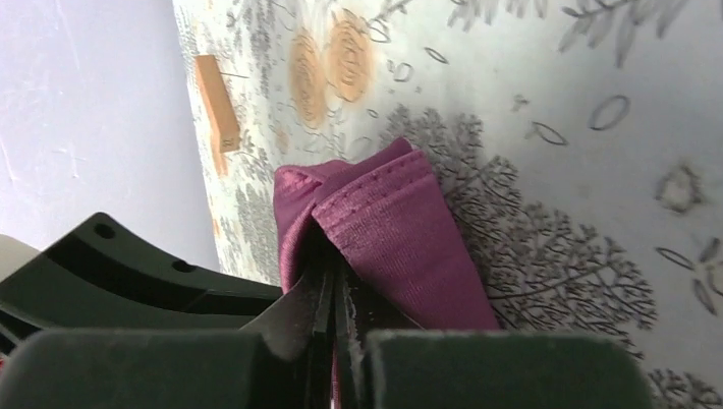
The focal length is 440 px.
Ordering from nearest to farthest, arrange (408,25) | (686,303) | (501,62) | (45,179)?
1. (686,303)
2. (501,62)
3. (408,25)
4. (45,179)

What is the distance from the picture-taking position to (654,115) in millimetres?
68

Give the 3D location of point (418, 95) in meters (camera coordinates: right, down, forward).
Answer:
(0.015, -0.029, 0.118)

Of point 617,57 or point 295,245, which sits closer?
point 617,57

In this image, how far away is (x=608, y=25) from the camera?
0.231 feet

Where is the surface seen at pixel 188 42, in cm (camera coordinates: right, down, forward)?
(-17.3, -16.3, 42.9)

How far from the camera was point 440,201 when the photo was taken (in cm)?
10.8

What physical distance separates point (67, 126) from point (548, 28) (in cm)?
57.2

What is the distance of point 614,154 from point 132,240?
6.38 inches

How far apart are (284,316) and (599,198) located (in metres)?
0.061

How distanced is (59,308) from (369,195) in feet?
0.331

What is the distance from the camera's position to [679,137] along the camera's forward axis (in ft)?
0.215

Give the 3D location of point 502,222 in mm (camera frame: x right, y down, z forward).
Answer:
(32, 4, 101)

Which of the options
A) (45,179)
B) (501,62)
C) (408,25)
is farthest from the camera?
(45,179)

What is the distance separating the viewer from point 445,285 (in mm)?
107

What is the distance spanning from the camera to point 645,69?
67 millimetres

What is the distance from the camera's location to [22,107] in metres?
0.473

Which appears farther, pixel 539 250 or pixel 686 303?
pixel 539 250

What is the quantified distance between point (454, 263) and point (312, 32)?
10.8cm

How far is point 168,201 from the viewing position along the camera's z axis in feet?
1.934

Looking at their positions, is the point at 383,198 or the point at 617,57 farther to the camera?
the point at 383,198

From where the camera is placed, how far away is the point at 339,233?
106mm
